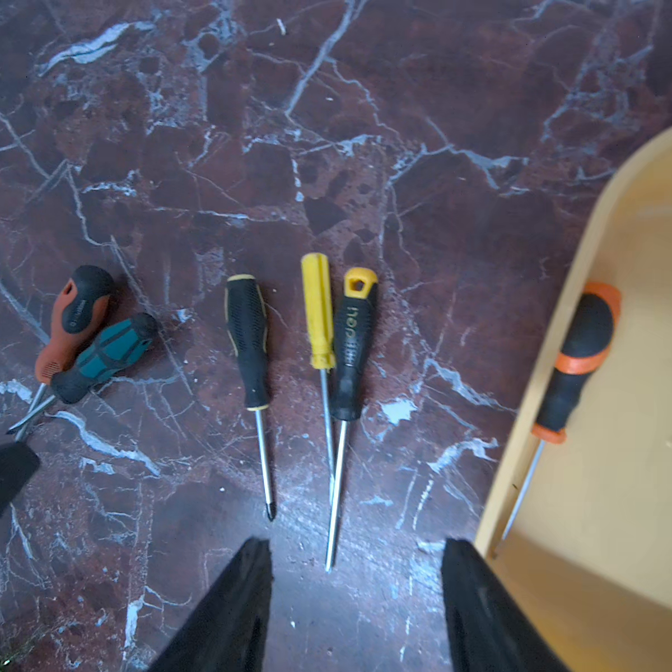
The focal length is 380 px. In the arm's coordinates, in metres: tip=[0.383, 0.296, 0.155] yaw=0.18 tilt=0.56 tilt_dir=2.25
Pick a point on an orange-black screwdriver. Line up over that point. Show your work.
Orange-black screwdriver: at (575, 354)
Where the gripper would land: (426, 431)
Gap right in the picture ≈ 0.076 m
Gap up in the picture ≈ 0.046 m
Picture right, in the arm's axes = (cos(yaw), sin(yaw)) = (cos(0.18), sin(0.18)) = (0.984, 0.179)
Picture up, in the arm's axes = (-sin(yaw), cos(yaw)) = (-0.179, 0.984)
Move = gap right × picture right + gap up × picture up = 0.076 × (0.984, 0.179) + 0.046 × (-0.179, 0.984) = (0.067, 0.059) m
Target = tip + move = (0.383, 0.296) + (0.067, 0.059) = (0.450, 0.355) m
Length of the move = √(0.067² + 0.059²) = 0.089 m
Lined up before the move (within 0.02 m)? 0.089 ≥ 0.02, so no
